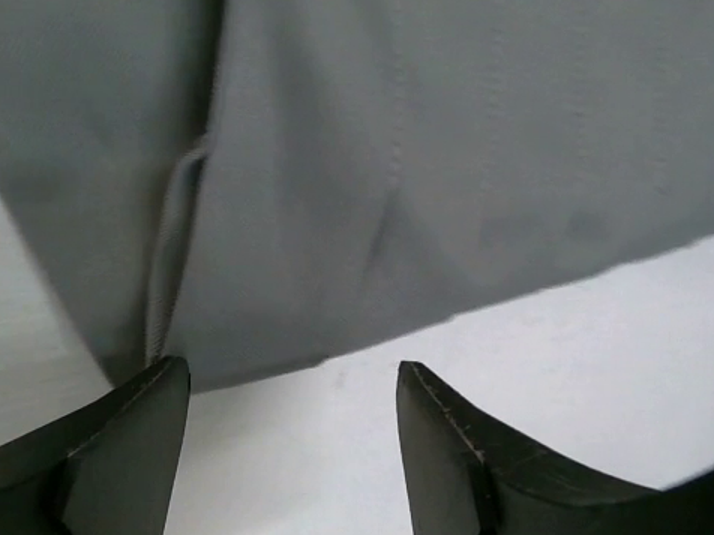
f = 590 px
Which is the closer of the two, the surface at x=221, y=307 or the surface at x=713, y=54? Reply in plain English.
The surface at x=221, y=307 is in front.
What is the distance between the camera and the surface at x=234, y=331? Reply in plain English.
That's 0.167 m.
Do you think the surface at x=360, y=266 or the surface at x=666, y=471 is closer to the camera? Reply in plain English.
The surface at x=360, y=266, by the look of it.
the depth at the surface at x=219, y=23? Reply in plain English.
That's 0.146 m.
Work out how far the surface at x=219, y=23 is from the surface at x=713, y=54. Reply in plain English.
About 0.225 m, straight-line.
Please tell me the depth of the surface at x=696, y=352 as seen from the camera. Reply in plain English.
0.364 m.
Could you tell me how far apart the surface at x=666, y=471 and the surface at x=221, y=307 really are? Reply in plain English.
Just about 0.360 m.
